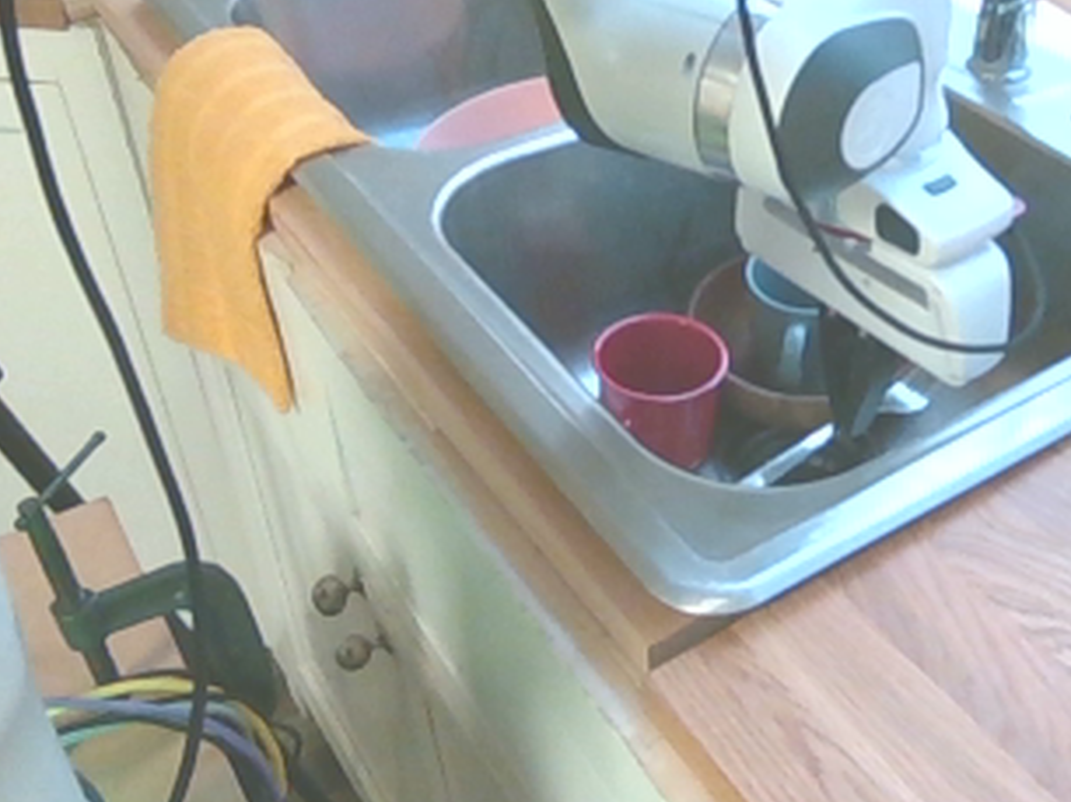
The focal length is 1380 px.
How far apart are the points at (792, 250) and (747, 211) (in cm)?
4.4
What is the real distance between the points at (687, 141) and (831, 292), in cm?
19.4
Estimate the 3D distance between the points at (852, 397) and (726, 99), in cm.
28.2
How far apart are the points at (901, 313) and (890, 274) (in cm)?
2.2
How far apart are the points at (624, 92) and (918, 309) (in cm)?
20.9
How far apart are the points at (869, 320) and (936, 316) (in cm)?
5.9
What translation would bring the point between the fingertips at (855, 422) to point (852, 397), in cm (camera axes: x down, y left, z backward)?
-1.8, 0.5, 2.6
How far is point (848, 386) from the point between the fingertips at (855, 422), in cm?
3.7
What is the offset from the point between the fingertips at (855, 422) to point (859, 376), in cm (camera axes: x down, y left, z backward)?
-3.2, 0.2, 4.1
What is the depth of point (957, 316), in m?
0.728
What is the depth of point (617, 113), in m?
0.676
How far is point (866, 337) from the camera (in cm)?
82.0
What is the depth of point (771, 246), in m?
0.853
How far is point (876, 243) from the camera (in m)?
0.748
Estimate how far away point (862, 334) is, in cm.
82.2
